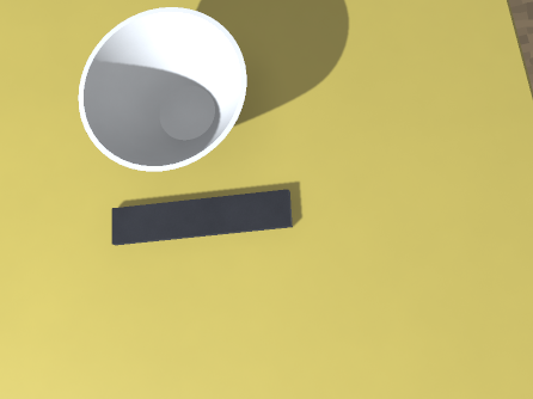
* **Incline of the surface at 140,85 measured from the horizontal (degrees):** 57
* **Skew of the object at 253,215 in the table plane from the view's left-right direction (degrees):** 4
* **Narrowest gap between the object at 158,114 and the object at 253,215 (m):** 0.031
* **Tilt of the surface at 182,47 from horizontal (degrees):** 58
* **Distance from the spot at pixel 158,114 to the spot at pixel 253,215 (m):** 0.101
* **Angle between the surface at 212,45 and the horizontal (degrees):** 60
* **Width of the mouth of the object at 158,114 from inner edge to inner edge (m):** 0.102
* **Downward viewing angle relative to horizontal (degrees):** 74
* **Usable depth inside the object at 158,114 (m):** 0.052
